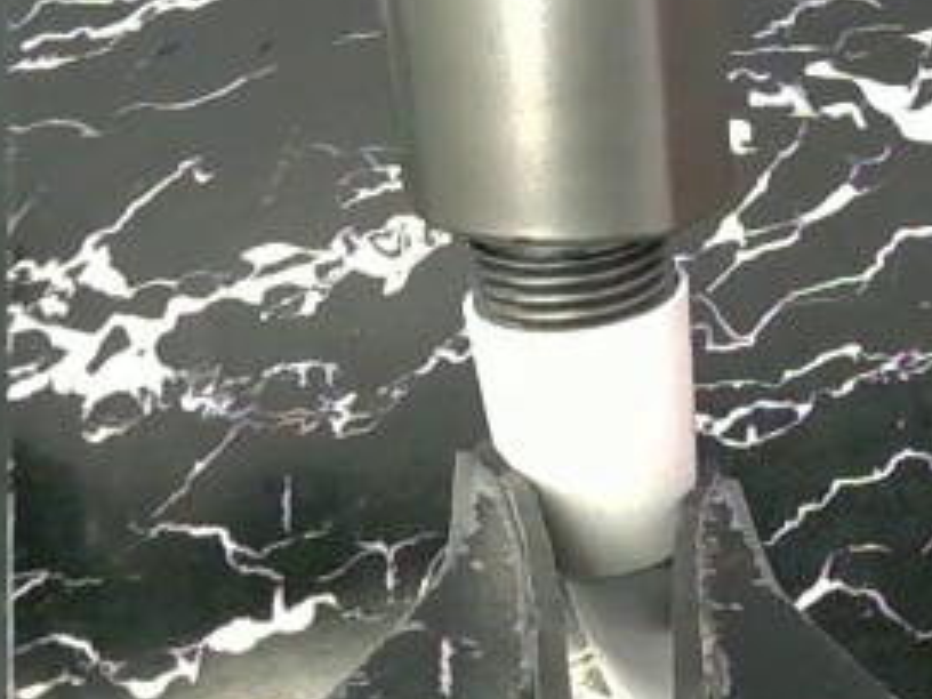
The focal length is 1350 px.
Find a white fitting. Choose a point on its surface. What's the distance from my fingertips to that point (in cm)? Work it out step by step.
Where the fingertips would meet: pixel (631, 491), depth ≈ 14.9 cm
White fitting: pixel (591, 406), depth ≈ 12.9 cm
Ahead = object depth - fingertip depth = 12.9 - 14.9 = -2.0 cm
Right of the fingertips ≈ -0.4 cm
Down from the fingertips ≈ -1.1 cm
Total distance = √(ahead² + right² + down²) = √((-2.0)² + (-0.4)² + (-1.1)²) = 2.3 cm
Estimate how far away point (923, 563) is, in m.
0.34
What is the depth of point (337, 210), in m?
0.41
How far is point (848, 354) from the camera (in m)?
0.37
